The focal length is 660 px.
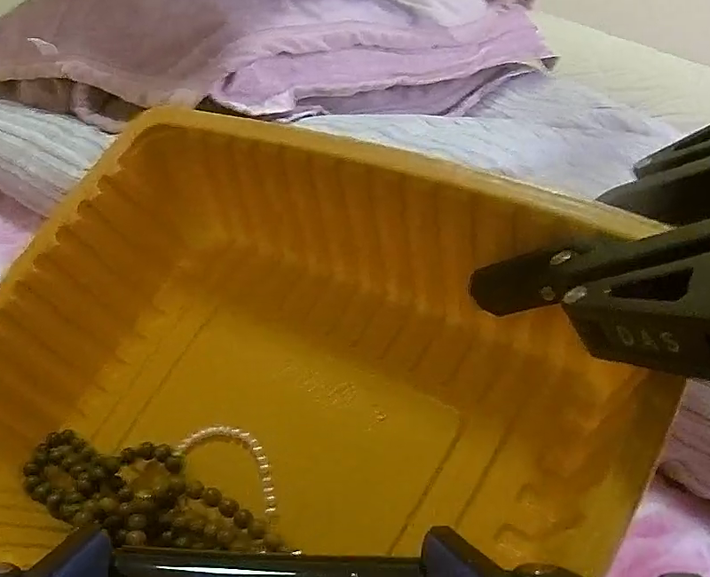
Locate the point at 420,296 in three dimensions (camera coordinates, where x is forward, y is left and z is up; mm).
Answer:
(273, -27, -3)

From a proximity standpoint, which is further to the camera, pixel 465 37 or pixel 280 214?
pixel 465 37

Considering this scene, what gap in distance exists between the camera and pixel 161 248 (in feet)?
1.06

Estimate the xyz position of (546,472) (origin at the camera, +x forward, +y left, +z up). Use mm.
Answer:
(221, -69, -63)

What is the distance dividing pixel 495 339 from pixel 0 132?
1.837ft

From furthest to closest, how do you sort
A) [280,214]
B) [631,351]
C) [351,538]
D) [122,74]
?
1. [122,74]
2. [280,214]
3. [351,538]
4. [631,351]

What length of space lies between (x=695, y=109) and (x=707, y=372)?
1.34m

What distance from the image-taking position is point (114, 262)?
0.999 feet

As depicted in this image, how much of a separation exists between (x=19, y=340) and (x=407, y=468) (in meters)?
0.18

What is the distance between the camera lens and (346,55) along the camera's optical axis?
0.62m

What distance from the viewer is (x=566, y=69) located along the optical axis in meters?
1.37

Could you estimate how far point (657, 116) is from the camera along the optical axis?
125.9cm

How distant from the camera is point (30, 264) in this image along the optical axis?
0.903ft

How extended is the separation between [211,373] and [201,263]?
0.215 ft

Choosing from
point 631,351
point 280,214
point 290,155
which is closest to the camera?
point 631,351

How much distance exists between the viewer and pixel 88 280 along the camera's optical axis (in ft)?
0.97

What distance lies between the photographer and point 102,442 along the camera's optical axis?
0.924ft

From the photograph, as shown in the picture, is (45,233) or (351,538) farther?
(45,233)

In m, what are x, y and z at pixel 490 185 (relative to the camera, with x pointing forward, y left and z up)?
(0.220, -0.046, 0.035)

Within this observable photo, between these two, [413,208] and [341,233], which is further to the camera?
[341,233]

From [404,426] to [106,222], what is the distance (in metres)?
0.17

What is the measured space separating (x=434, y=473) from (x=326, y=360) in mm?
69

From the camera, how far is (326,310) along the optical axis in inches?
11.34
